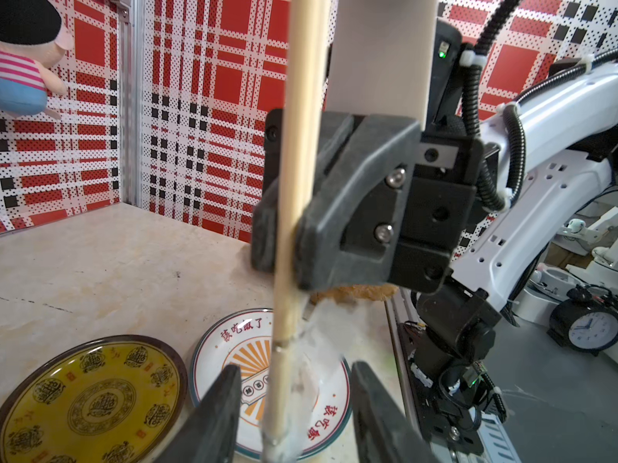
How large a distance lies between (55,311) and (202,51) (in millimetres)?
573

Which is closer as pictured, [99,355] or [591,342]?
[99,355]

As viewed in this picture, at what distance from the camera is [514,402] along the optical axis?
404mm

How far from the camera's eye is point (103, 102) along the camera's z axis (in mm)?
588

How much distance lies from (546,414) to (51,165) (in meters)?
0.972

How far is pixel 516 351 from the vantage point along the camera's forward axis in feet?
1.709

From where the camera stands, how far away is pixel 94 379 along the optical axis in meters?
0.267

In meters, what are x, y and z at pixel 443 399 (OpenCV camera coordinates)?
(0.175, 0.208, 0.357)

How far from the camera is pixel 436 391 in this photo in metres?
0.369

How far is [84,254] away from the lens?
0.441 meters

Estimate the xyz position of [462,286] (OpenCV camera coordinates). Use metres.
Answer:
(0.196, 0.066, 0.349)

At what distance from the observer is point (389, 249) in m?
0.110

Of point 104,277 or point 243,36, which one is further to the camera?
point 243,36

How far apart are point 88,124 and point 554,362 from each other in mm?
1071

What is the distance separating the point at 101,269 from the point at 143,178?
38.3 centimetres

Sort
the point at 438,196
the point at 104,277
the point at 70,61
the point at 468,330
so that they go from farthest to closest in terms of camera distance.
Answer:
the point at 70,61 > the point at 104,277 > the point at 468,330 > the point at 438,196

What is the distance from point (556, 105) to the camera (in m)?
0.262
